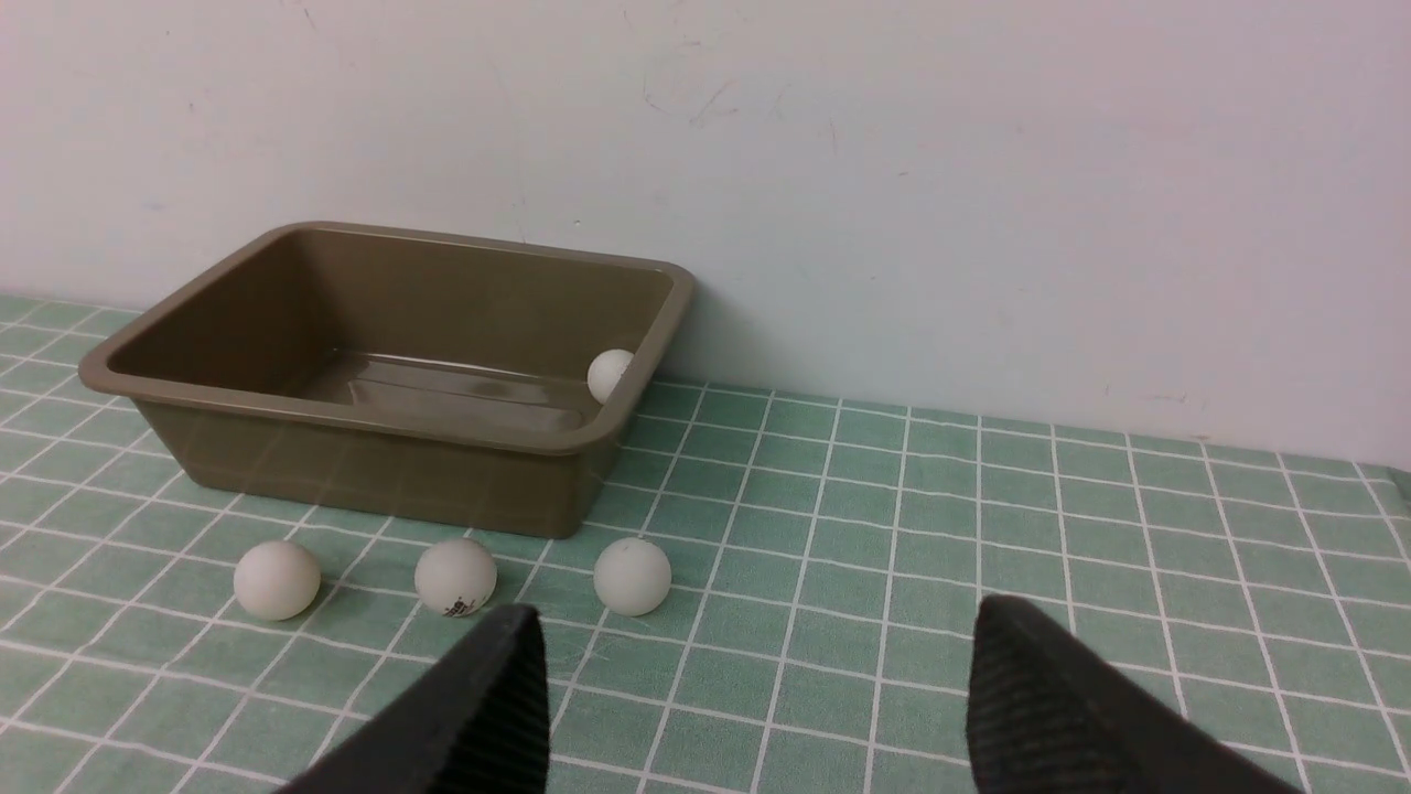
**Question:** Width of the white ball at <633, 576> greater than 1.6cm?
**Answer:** Yes.

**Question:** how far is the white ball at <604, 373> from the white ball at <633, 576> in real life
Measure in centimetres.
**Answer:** 19.1cm.

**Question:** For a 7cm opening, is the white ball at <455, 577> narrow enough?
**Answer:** Yes.

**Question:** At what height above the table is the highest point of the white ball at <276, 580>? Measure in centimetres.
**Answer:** 3.6cm.

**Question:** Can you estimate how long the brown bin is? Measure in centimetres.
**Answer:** 30.8cm.

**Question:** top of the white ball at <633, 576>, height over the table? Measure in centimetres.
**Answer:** 3.7cm.

